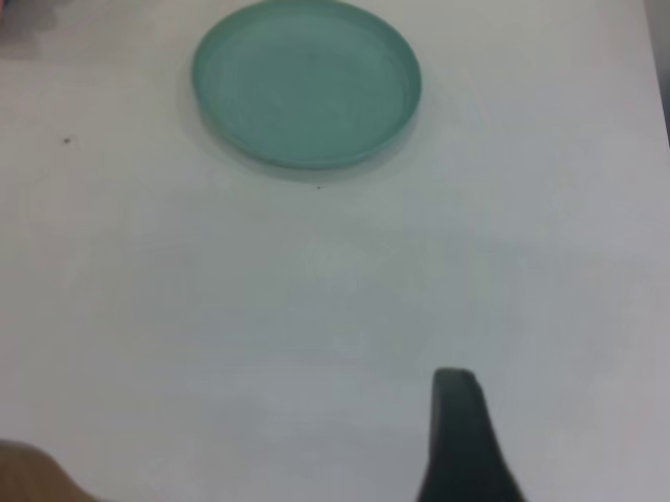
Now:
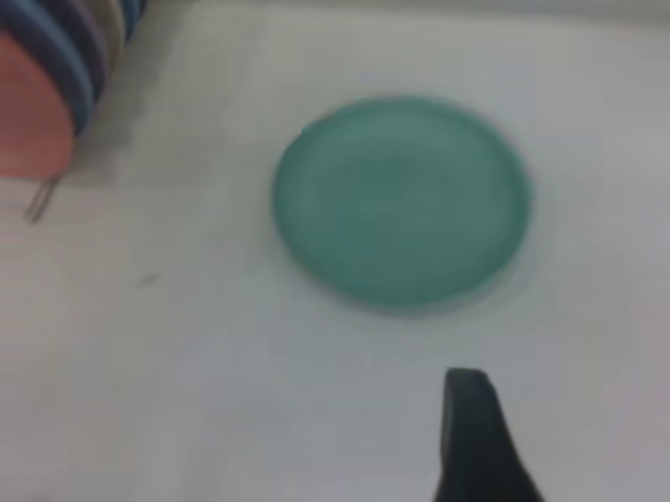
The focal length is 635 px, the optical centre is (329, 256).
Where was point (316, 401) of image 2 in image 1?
[233, 239]
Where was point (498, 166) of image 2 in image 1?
[397, 63]
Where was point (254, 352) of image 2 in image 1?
[176, 201]
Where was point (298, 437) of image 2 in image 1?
[217, 267]
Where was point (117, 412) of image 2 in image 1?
[43, 246]
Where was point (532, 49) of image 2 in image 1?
out of view
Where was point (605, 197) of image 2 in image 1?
[484, 93]
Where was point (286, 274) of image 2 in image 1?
[206, 140]
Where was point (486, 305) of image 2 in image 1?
[383, 170]
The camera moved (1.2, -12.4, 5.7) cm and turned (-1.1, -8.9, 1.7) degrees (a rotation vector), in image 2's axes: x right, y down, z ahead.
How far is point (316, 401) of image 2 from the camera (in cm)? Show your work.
Same point in image 1: (233, 239)
Lens distortion: small
With the camera's turn undone = (233, 239) rotated by (1.1, 8.9, -1.7) degrees = (332, 228)
Shift in y = 228 − 401 = -173 px
Pixels from centre = 228 − 256 = -28 px
Depth = (focal length × move down − pixels from centre × move ahead) ÷ shift = (635 × (-12.4) − (-28) × 5.7) ÷ (-173) = (-7874 − (-159.6)) ÷ (-173) = -7714.4 ÷ (-173) = 44.6 cm
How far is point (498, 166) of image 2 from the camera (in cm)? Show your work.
Same point in image 1: (397, 63)
Lens distortion: small
With the camera's turn undone = (397, 63) rotated by (1.1, 8.9, -1.7) degrees = (494, 40)
Shift in y = 40 − 166 = -126 px
Pixels from centre = 40 − 256 = -216 px
Depth = (focal length × move down − pixels from centre × move ahead) ÷ shift = (635 × (-12.4) − (-216) × 5.7) ÷ (-126) = (-7874 − (-1231.2)) ÷ (-126) = -6642.8 ÷ (-126) = 52.7 cm
